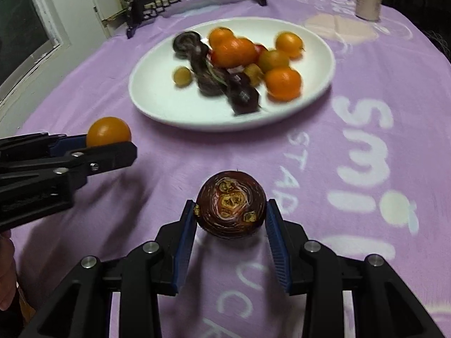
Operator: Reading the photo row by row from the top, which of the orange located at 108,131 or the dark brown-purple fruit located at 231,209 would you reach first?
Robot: The orange.
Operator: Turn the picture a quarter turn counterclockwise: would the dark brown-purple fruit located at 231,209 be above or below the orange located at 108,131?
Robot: Above.
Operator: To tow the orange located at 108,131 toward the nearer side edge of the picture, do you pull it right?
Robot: No.
